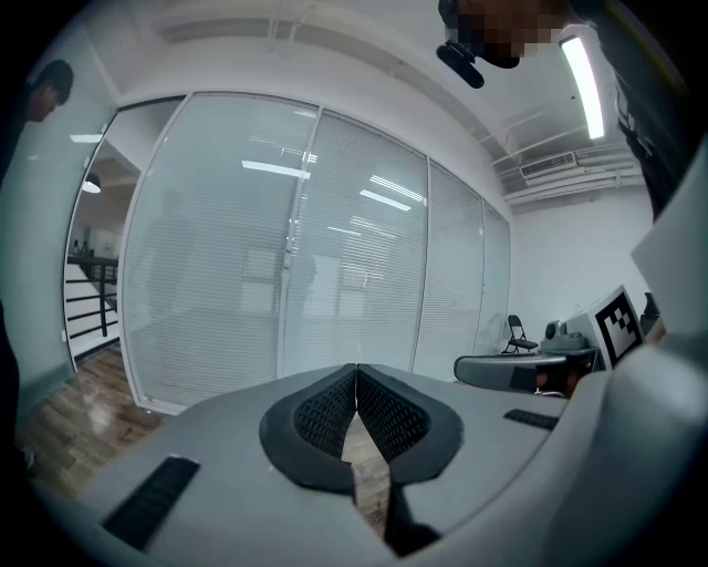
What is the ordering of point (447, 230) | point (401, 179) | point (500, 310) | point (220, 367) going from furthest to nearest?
point (500, 310)
point (447, 230)
point (401, 179)
point (220, 367)

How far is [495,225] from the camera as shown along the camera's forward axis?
2.142 meters

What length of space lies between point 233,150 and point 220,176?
0.220 meters

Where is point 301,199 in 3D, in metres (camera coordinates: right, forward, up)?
(-0.355, 1.008, 0.550)

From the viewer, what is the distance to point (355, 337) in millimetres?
1199

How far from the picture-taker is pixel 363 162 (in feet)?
3.876

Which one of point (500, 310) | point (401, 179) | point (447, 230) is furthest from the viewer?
point (500, 310)

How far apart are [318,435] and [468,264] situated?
2217 millimetres

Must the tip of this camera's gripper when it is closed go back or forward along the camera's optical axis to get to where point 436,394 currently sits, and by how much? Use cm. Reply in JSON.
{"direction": "back", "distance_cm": 5.2}

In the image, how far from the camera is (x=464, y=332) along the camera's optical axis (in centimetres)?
179.5

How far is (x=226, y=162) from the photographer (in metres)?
0.785

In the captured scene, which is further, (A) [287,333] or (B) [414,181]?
(B) [414,181]

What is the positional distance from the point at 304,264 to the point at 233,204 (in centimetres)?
59.2

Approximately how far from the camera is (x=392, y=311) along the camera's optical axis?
132.5 cm

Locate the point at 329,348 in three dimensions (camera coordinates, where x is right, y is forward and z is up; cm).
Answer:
(-18.3, 111.9, -45.8)

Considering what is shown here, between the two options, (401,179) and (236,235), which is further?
(401,179)

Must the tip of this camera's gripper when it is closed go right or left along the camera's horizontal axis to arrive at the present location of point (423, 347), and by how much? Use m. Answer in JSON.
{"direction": "right", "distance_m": 0.647}

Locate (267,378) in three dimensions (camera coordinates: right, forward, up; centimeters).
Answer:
(-58.5, 94.7, -63.2)

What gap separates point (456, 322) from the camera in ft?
5.604

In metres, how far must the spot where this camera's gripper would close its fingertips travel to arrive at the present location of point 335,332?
1.076

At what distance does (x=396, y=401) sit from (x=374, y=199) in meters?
1.368

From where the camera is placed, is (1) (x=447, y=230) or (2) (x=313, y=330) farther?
(1) (x=447, y=230)

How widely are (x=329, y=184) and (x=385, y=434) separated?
4.239 feet

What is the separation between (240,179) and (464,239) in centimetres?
220.2

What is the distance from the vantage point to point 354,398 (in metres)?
0.092

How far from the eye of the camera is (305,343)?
105.2 cm

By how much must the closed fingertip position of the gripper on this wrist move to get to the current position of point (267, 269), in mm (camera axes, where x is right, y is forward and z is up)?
(-543, 834, 135)
